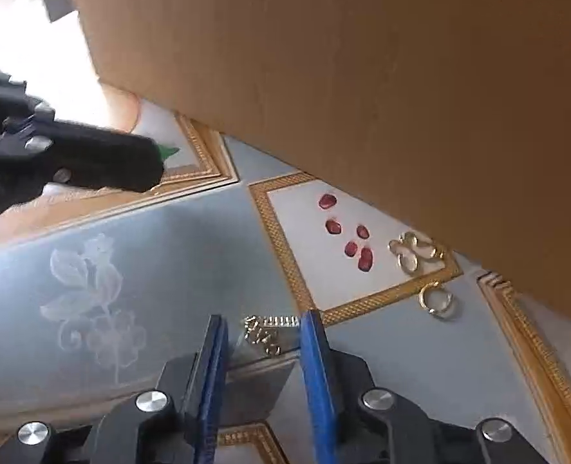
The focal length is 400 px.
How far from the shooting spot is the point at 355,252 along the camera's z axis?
0.14m

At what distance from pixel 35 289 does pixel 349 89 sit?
13.4cm

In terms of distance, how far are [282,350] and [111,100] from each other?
0.15 m

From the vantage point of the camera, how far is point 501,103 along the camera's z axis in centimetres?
9.4

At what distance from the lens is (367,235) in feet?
0.48

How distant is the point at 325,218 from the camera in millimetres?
153

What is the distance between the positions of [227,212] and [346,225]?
0.05 metres

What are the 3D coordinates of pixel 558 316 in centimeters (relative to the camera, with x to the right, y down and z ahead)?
(11.4, 3.4, 13.5)

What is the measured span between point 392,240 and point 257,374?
2.75 inches

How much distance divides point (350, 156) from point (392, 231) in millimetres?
32

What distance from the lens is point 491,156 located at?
109mm

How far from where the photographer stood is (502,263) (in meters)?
0.14

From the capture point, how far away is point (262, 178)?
163 millimetres

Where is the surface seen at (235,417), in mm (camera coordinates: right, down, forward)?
(-14, 54, 107)

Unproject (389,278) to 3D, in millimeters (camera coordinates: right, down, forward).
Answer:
(36, 16, 134)

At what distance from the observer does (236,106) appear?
0.516 feet

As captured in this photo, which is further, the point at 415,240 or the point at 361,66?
the point at 415,240

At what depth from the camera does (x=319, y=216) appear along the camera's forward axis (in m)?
0.15

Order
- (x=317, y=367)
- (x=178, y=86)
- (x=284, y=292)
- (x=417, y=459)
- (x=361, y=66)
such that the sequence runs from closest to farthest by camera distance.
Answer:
1. (x=417, y=459)
2. (x=317, y=367)
3. (x=361, y=66)
4. (x=284, y=292)
5. (x=178, y=86)

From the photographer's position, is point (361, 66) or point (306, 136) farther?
point (306, 136)

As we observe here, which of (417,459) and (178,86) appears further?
(178,86)

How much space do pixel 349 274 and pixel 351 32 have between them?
0.08 metres

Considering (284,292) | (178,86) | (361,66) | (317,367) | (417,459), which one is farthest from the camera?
(178,86)
